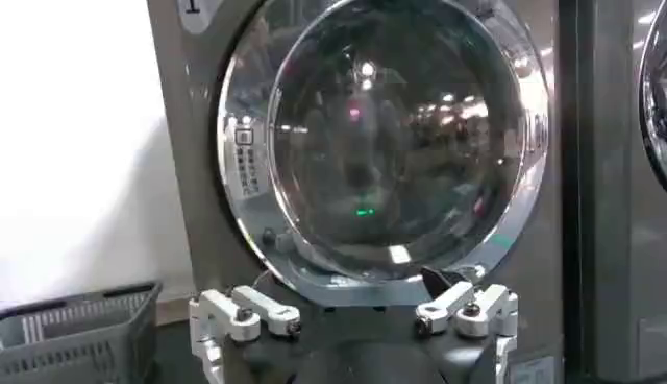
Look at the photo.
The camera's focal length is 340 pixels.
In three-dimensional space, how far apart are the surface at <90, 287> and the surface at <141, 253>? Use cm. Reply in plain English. About 20.7 cm, straight-line.
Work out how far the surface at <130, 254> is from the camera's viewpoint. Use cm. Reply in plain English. Roughly 122.8 cm from the viewpoint.
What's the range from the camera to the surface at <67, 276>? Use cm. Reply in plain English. About 118.8 cm from the camera.
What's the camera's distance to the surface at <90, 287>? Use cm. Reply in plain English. Looks like 121.0 cm.
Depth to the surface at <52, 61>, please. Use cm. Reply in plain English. 107.7 cm or so.
